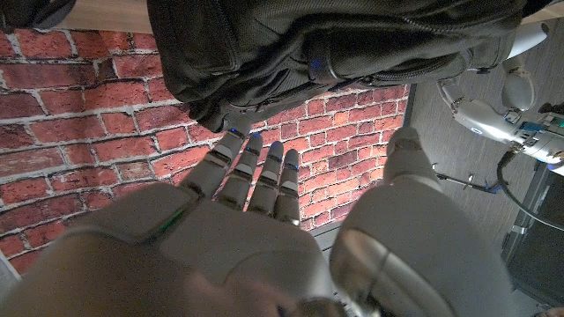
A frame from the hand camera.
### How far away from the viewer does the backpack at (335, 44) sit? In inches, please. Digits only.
5.7

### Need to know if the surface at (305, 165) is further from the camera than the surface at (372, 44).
yes

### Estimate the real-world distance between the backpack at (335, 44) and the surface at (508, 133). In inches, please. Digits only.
17.7

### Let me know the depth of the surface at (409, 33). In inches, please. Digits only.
4.8

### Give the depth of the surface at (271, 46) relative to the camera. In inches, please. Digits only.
6.7

